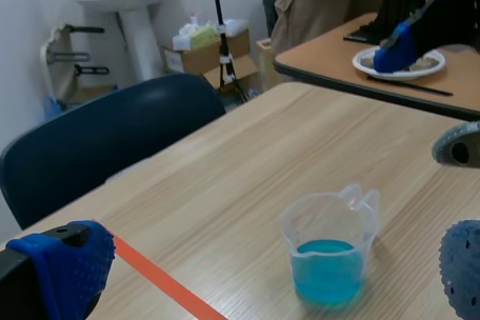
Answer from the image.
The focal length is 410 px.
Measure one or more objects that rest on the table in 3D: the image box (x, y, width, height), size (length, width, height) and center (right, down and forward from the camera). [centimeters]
1. clear plastic measuring cup: [282, 184, 98, 124], [10.2, 8.2, 8.5], [10.1, 9.4, 42.7] cm

